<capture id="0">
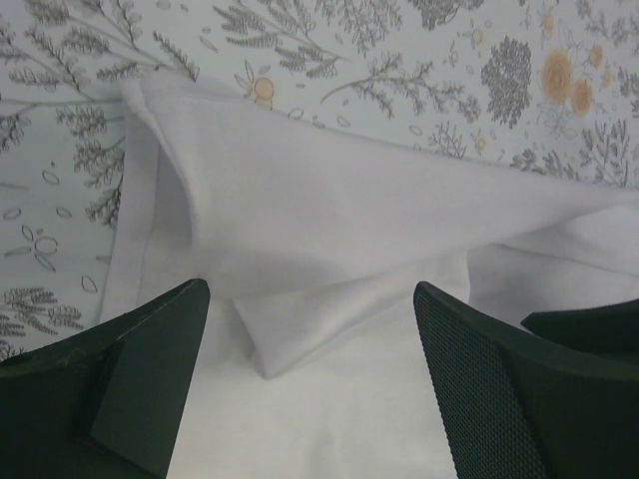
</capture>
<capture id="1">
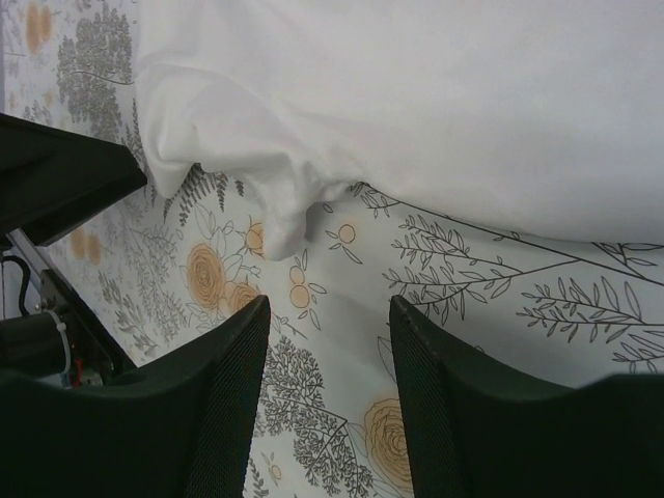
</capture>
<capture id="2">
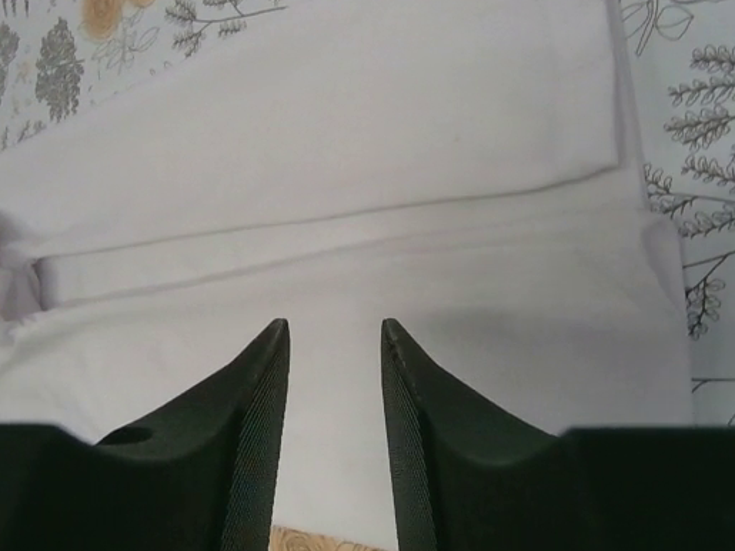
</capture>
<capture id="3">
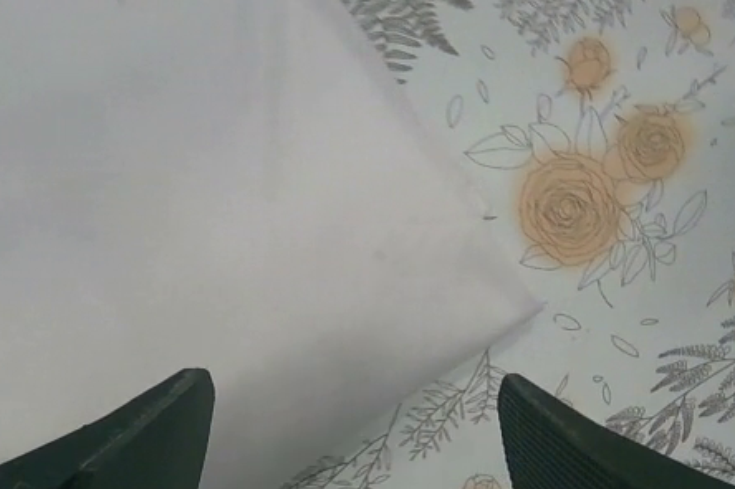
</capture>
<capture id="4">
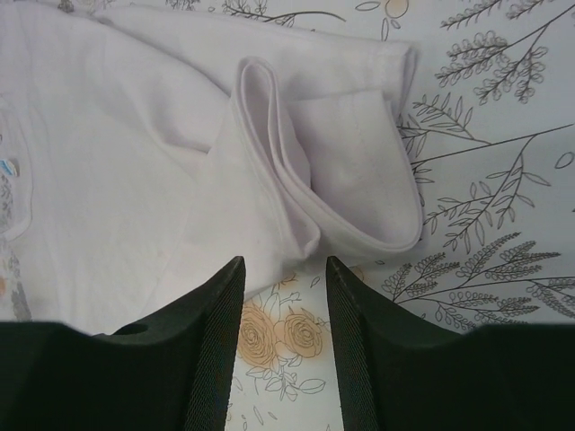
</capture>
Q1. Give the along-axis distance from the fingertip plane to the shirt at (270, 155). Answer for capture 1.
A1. 0.046 metres

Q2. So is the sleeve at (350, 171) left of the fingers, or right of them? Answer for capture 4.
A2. Right

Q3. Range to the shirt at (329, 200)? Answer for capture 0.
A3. 0.213 metres

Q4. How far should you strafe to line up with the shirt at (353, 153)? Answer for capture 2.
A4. Right: 0.007 metres

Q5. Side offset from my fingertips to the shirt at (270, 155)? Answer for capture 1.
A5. Left: 0.022 metres

